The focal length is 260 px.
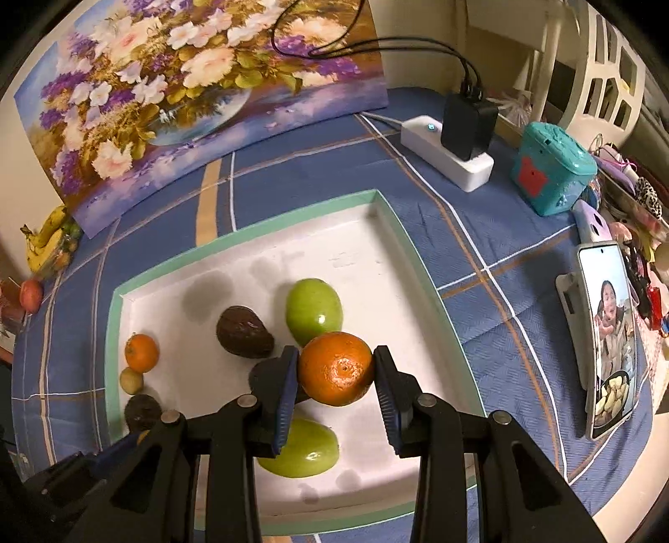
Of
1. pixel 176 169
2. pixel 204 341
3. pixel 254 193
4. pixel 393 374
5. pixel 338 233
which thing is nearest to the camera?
pixel 393 374

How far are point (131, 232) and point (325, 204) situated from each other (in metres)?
0.298

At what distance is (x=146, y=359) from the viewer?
172 millimetres

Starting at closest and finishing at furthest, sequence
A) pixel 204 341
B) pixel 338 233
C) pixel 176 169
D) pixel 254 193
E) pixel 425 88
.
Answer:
1. pixel 204 341
2. pixel 338 233
3. pixel 254 193
4. pixel 176 169
5. pixel 425 88

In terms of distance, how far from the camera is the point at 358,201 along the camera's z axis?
209 millimetres

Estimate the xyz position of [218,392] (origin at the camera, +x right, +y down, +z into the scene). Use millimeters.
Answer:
(-89, 82, 174)

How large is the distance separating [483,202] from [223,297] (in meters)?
0.269

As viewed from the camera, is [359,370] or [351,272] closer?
[359,370]

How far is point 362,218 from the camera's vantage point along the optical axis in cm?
22.5

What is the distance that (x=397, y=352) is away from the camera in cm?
17.1

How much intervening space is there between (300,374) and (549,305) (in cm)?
21.2

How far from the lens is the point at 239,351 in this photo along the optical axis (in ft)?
0.552

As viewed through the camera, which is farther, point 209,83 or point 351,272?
point 209,83

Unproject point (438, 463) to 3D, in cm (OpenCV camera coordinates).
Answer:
(2.6, 4.4, 4.9)

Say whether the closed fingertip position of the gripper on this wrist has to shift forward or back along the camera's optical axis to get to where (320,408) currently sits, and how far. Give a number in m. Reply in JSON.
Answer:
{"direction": "forward", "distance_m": 0.032}

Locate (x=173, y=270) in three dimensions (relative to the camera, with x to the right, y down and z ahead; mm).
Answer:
(-154, -16, 213)

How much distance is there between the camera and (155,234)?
266mm

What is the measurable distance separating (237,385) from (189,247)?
15.4 centimetres

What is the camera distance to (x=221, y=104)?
262 mm

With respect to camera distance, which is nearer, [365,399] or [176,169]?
[365,399]

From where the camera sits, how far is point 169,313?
0.212 metres

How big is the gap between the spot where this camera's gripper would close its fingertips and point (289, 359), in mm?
35

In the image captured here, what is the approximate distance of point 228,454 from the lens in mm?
52

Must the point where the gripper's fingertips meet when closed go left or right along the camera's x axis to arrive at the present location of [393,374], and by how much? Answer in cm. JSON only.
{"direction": "right", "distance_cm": 2.2}

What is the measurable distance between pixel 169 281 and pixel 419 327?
23.4cm

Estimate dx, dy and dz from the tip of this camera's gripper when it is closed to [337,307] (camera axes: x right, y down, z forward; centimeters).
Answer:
(0.2, -2.4, 3.4)

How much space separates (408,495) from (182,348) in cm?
21.3
